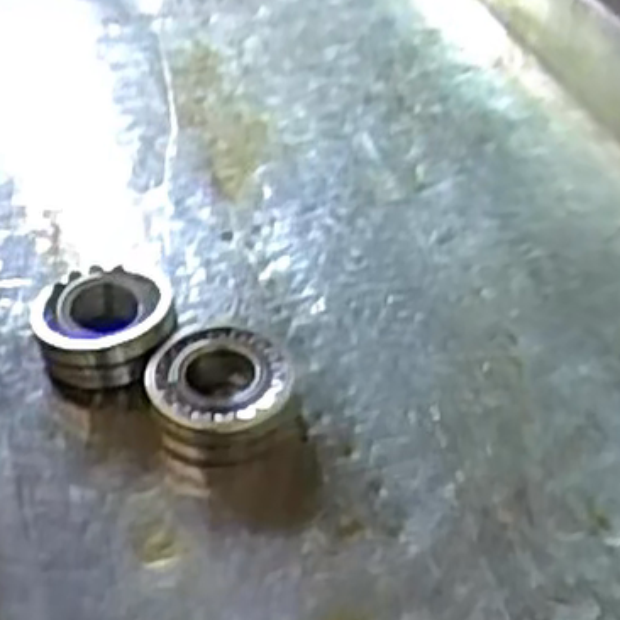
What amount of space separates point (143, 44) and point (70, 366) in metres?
0.545

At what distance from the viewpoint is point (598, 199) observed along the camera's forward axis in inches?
45.91

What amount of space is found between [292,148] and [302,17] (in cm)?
27.8

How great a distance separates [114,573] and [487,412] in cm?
32.6

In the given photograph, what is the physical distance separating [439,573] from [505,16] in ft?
2.941

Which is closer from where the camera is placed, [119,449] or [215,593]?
[215,593]

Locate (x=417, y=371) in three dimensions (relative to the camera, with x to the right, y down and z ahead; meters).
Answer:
(0.090, 0.052, 0.987)

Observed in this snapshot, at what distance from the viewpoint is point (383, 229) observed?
1.131m

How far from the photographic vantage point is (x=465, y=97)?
1.343m

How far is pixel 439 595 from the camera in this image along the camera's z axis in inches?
32.41

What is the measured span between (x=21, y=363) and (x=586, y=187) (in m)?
0.577

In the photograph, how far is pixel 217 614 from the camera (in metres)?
0.810

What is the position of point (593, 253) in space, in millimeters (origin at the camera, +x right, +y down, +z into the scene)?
(259, -51, 1104)

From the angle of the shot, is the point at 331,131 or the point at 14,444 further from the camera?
the point at 331,131

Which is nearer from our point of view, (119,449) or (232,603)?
(232,603)

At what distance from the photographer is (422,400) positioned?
37.86 inches

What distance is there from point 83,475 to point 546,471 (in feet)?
1.179

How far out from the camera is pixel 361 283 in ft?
3.541

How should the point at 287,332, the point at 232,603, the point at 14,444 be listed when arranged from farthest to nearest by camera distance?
the point at 287,332 > the point at 14,444 > the point at 232,603

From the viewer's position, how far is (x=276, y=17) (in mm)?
1475

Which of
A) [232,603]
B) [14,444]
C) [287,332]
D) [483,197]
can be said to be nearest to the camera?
[232,603]

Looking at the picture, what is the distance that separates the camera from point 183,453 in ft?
2.993

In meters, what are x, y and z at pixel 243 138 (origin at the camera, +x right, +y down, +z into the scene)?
(-0.075, -0.191, 1.318)
